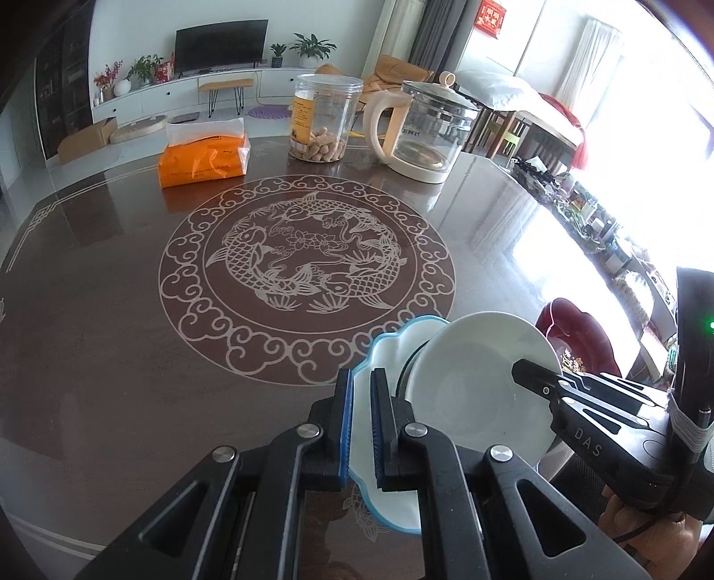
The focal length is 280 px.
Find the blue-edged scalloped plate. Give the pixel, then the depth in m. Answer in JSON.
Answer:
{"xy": [393, 357], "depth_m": 0.191}

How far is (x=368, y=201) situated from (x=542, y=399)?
1.140 feet

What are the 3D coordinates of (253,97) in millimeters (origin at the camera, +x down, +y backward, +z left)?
(-1946, -1852, 1003)

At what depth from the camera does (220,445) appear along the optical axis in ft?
0.566

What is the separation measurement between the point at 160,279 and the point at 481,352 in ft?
1.018

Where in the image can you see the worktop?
[112,335]

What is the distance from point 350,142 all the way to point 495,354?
1.764 ft

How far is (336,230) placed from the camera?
33.7 cm

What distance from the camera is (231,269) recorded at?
268mm

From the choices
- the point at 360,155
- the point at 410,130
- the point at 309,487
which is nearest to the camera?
the point at 309,487

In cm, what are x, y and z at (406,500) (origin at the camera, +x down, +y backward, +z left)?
(12.4, -14.3, -2.9)

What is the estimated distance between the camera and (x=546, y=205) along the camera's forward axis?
2.612ft

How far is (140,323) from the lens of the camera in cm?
20.6

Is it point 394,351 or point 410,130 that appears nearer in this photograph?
point 394,351

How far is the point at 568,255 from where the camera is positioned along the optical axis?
494 millimetres

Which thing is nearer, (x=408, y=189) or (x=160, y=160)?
(x=160, y=160)

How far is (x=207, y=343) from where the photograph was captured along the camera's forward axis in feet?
0.710

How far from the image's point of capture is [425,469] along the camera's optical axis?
0.061 meters

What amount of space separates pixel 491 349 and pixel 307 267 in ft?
0.665
